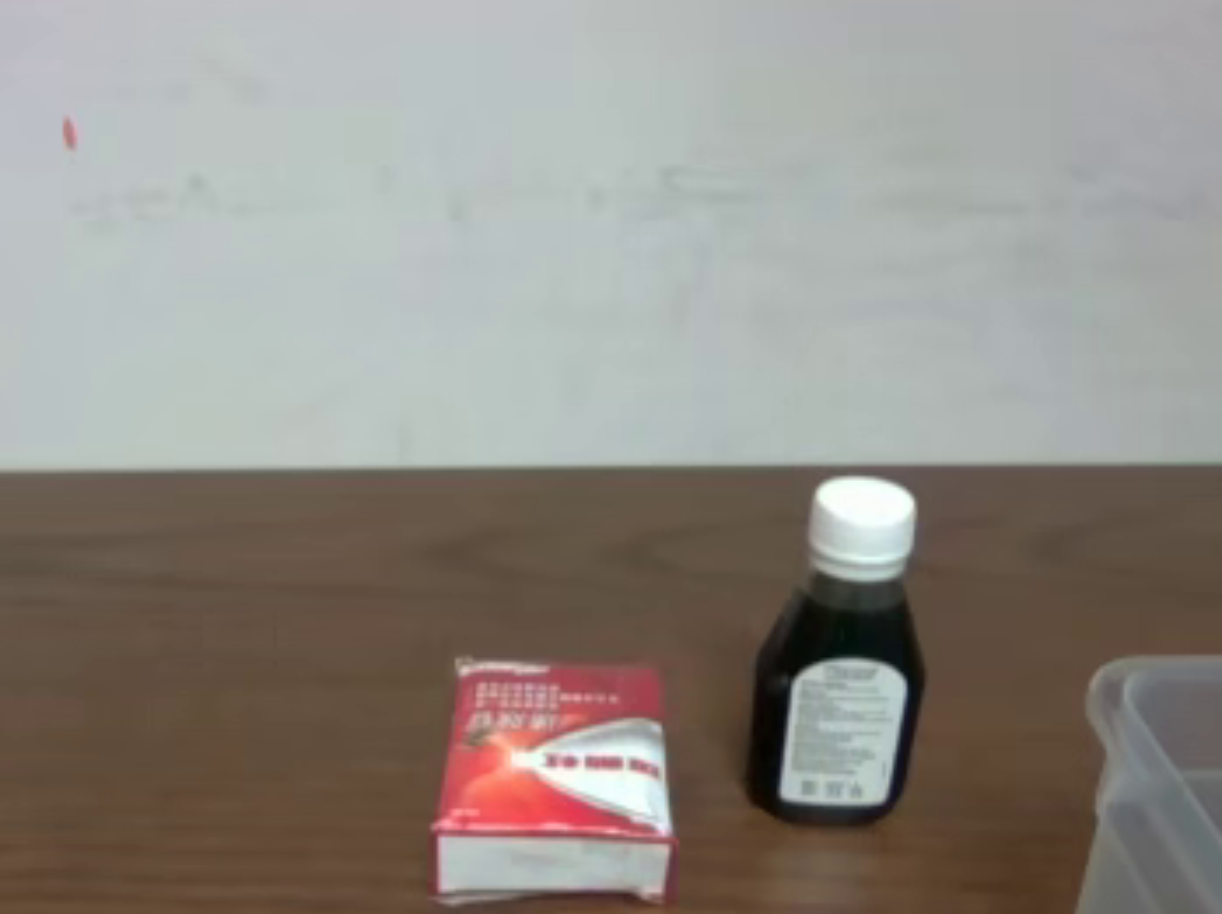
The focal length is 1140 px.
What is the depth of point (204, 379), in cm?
57.1
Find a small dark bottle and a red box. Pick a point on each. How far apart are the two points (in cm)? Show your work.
Small dark bottle: at (838, 663), depth ≈ 34.1 cm
Red box: at (558, 765), depth ≈ 34.4 cm
Difference across the image ≈ 8.9 cm
Depth difference = 34.4 - 34.1 = 0.3 cm
Straight-line distance = sqrt(difference across the image^2 + depth difference^2) = sqrt(8.9^2 + 0.3^2) = 8.9 cm
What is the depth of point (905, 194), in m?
0.55
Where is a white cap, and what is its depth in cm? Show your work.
Position in the image: (859, 509)
Edges: (810, 528), (912, 528)
Span in the image = 912 - 810 = 102 px
True span ≈ 2.9 cm
Distance from the camera = focal length * true span / span in the image = 1140 * 2.9 / 102 = 32.4 cm
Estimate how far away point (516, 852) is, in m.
0.33
